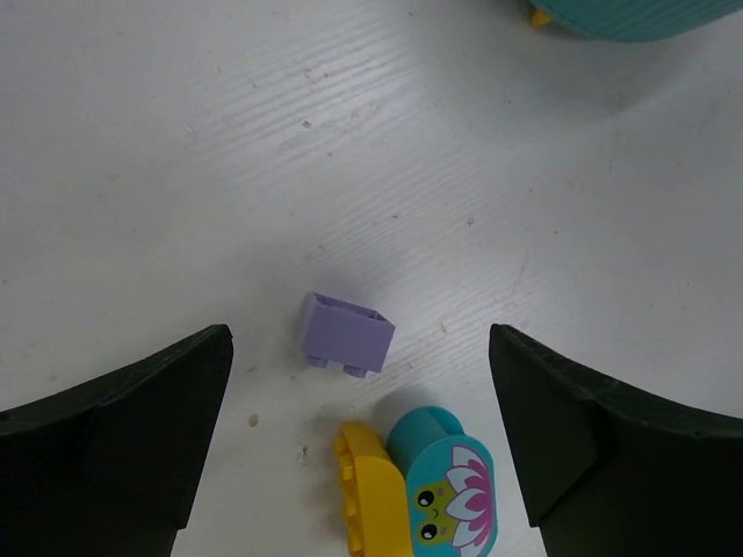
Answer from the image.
Q1. Is the gripper lined up with the small lilac brick at pixel (344,333) to within 0.03 m?
A1. Yes.

Q2. Project the fingertip-to-small lilac brick at pixel (344,333) vector onto the approach axis: how long is it? Measure in m. Round it.
A2. About 0.01 m.

